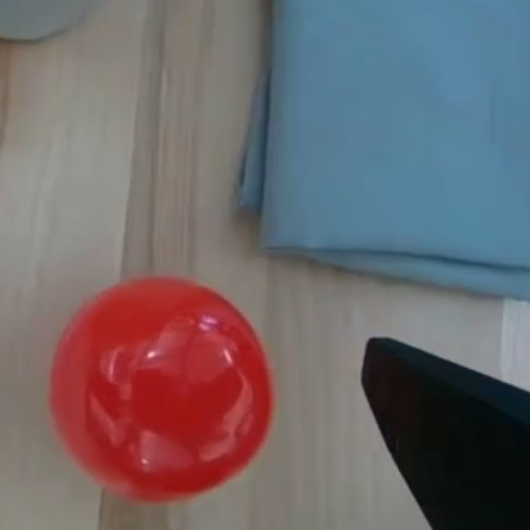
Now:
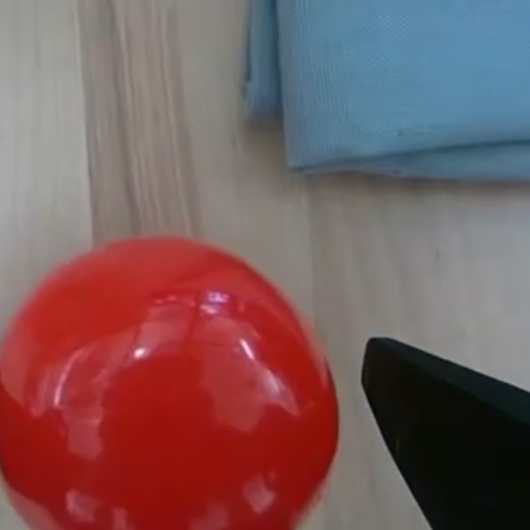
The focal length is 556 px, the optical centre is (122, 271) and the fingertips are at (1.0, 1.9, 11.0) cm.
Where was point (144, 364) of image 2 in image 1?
[160, 359]
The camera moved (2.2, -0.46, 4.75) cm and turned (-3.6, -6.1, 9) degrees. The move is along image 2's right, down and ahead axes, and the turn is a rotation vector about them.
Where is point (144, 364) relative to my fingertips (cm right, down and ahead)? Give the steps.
Same point in image 1: (160, 359)
Lens distortion: small
Corrected for the turn = (160, 359) rotated by (3.6, 6.1, -9) degrees = (230, 313)
Parallax in x = 230 - 144 = 86 px
Pixels from centre = 230 - 122 = 108 px
Depth = (focal length × move right - pixels from centre × move ahead) / parallax = (556 × 2.2 - 108 × 4.75) / 86 = (1223.2 - 513) / 86 = 710.2 / 86 = 8.3 cm
Right of the camera = (x - centre x) × depth / focal length = (144 - 122) × 8.3 / 556 = 0.3 cm
Down from the camera = (y - centre y) × depth / focal length = (364 - 271) × 8.3 / 556 = 1.4 cm
From the fingertips = (right, down, depth) - fingertips = (0.3, 1.4, 8.3) - (1.0, 1.9, 11.0) = (-0.7, -0.5, -2.7) cm
Between the fingers? maybe
